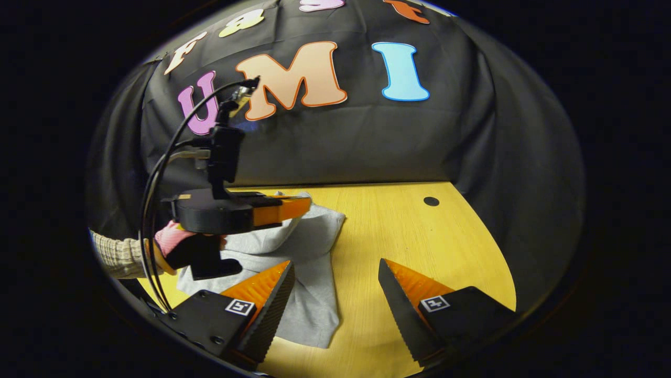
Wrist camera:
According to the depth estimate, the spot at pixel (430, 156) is 21.3 inches from the camera.
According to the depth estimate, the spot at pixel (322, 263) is 12.4 inches from the camera.
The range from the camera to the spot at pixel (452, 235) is 13.7 inches.
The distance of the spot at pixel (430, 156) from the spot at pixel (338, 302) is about 23.3 inches.
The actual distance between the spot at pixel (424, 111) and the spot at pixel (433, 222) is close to 16.6 inches.
